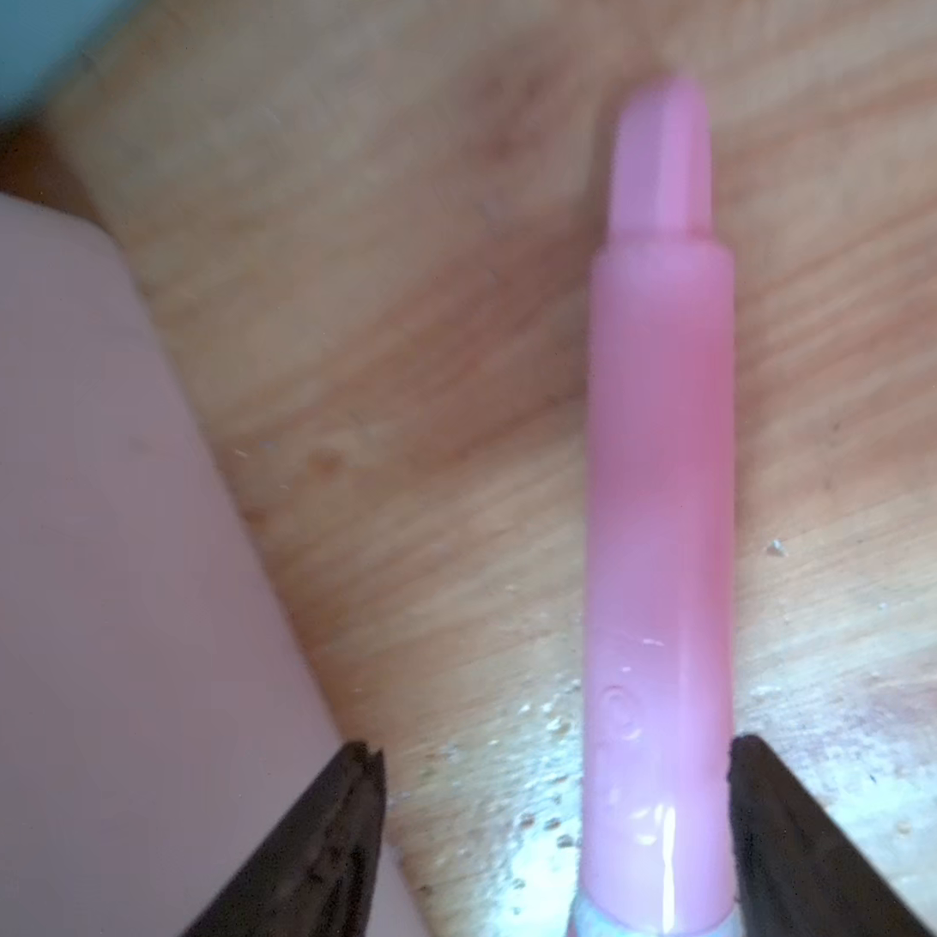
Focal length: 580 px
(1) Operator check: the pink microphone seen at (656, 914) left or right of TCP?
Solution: right
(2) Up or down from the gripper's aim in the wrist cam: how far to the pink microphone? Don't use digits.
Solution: down four centimetres
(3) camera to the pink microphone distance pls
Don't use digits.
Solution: eleven centimetres
